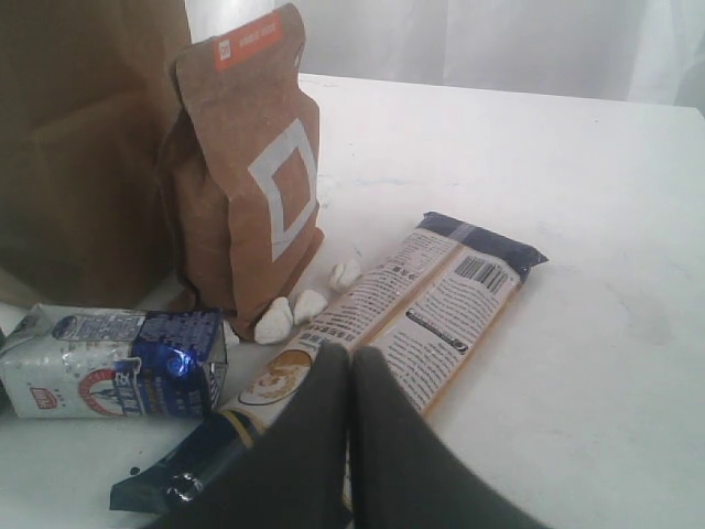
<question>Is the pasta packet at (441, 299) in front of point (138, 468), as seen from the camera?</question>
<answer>No.</answer>
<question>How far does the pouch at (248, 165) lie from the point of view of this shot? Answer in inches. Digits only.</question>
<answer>11.7</answer>
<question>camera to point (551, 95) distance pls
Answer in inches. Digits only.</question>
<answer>28.7</answer>
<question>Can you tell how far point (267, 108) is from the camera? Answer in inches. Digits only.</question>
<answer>12.3</answer>
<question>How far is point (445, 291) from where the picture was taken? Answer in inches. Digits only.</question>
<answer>14.1</answer>
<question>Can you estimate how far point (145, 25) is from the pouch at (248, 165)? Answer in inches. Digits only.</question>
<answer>4.1</answer>
